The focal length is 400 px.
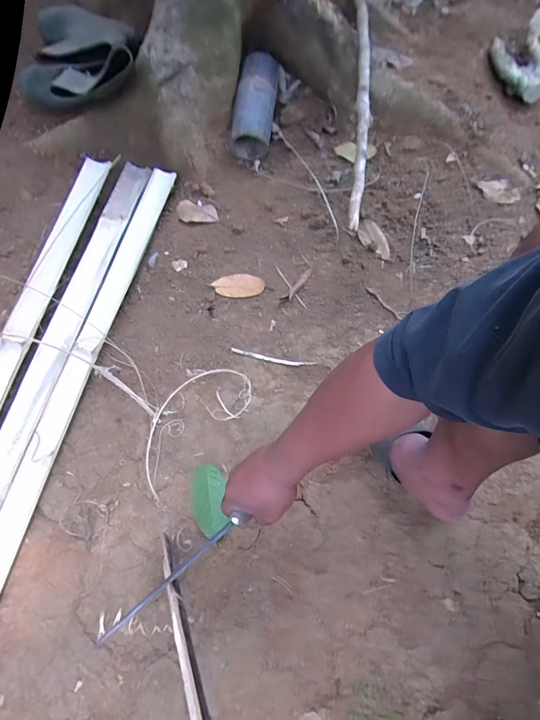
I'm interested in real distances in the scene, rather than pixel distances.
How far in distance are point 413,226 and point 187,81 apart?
592 millimetres

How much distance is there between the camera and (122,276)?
0.822 meters

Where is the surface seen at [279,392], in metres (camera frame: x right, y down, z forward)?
(0.017, 0.061, 0.735)

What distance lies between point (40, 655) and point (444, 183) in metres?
1.198

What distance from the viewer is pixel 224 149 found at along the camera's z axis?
971 millimetres

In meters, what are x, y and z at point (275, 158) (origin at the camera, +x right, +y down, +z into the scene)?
(0.013, -0.501, 0.985)

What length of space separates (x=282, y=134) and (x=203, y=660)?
110.8 cm

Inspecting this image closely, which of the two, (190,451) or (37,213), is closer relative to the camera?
(190,451)

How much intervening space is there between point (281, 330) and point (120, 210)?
17.91 inches

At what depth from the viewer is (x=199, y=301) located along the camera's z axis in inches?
32.59

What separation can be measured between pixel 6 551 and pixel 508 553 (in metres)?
0.802

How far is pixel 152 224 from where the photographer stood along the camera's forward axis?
876 mm

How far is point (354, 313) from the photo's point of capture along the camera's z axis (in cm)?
79.0

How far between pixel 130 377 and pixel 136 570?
0.335 meters

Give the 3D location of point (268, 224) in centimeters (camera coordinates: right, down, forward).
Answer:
(-0.3, -30.3, 88.8)

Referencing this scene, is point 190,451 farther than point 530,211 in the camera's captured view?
No

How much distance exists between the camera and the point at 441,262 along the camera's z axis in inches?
32.65

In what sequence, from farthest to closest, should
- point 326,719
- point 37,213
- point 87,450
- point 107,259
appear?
point 37,213
point 107,259
point 87,450
point 326,719

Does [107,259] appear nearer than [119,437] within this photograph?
No

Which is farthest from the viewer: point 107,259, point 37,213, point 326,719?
point 37,213

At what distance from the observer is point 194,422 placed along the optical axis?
0.721m

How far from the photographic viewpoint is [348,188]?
35.75 inches

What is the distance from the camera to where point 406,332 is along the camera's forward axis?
1.062 ft
